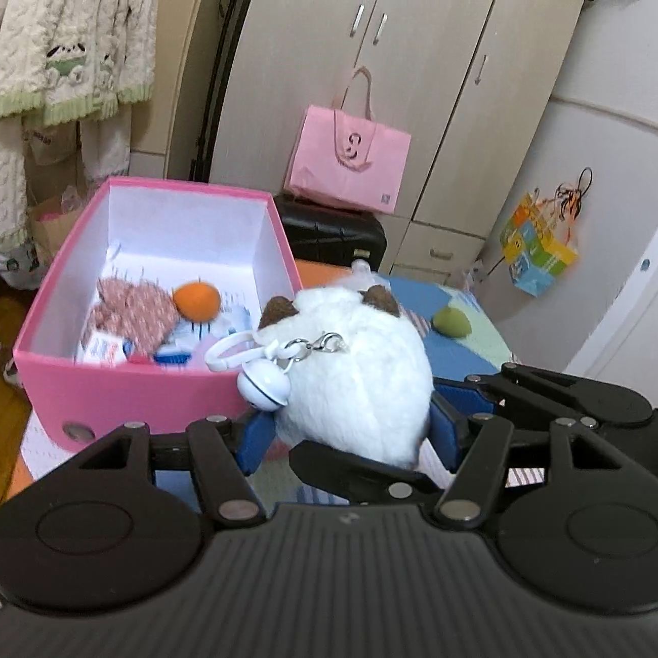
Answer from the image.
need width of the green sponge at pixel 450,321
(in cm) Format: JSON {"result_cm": 5.2}
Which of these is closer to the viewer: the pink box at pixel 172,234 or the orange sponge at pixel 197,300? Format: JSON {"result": "orange sponge"}
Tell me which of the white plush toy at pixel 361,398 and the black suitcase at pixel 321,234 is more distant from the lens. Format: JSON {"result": "black suitcase"}
